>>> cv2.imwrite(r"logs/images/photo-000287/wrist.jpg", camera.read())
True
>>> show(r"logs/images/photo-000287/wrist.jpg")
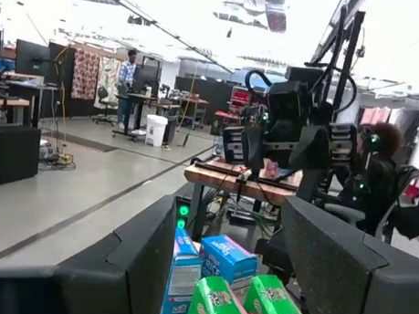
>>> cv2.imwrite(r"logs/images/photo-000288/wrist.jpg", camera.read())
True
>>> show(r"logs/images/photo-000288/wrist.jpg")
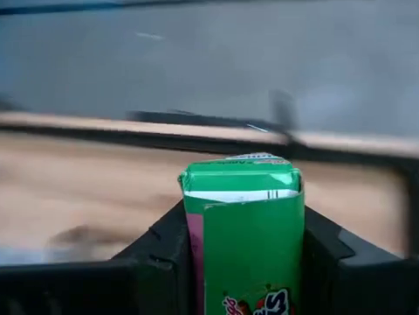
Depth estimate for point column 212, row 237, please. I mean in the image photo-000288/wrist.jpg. about 8cm
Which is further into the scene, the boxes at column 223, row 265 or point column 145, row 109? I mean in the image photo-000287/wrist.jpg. point column 145, row 109
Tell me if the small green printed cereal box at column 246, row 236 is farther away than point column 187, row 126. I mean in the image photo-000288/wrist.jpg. no
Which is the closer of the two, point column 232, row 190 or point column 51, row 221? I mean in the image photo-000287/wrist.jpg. point column 232, row 190
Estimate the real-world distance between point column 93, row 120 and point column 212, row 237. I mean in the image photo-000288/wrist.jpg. about 47cm
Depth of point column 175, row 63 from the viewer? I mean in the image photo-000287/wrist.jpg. about 542cm
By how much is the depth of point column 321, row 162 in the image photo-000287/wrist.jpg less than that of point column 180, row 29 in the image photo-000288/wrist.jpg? 124cm
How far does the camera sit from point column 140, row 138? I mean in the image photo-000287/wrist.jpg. about 559cm
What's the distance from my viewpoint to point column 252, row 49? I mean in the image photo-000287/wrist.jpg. about 516cm
